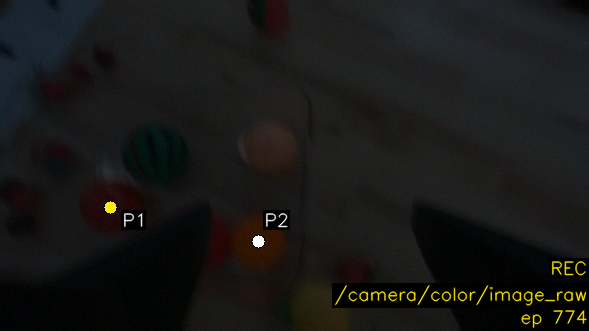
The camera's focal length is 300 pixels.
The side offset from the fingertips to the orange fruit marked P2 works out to 43 millimeters to the left.
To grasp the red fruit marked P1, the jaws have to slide left.
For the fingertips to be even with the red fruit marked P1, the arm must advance 156 millimeters.
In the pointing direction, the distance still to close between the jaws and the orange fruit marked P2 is 135 millimeters.
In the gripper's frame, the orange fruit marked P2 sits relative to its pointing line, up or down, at 106 millimeters down.
